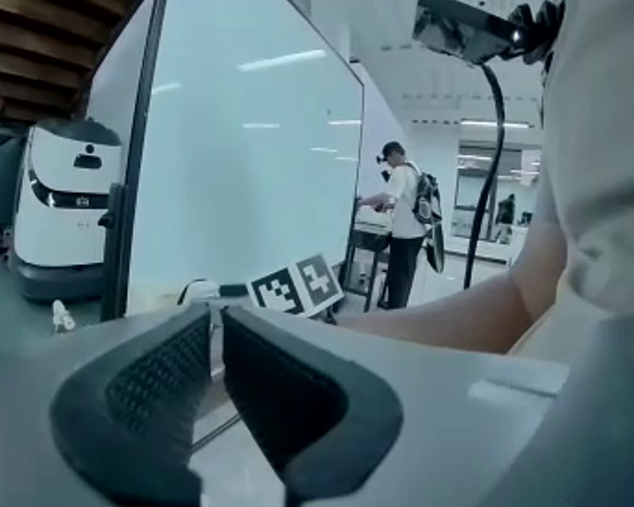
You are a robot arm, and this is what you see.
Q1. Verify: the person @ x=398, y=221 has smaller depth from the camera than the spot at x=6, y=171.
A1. no

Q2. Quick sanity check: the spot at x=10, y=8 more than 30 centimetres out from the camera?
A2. yes

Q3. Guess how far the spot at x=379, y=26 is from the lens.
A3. 2.378 metres

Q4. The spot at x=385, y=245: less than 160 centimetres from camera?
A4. no

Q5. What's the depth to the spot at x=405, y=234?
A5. 2.559 metres

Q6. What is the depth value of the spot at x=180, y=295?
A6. 0.429 metres

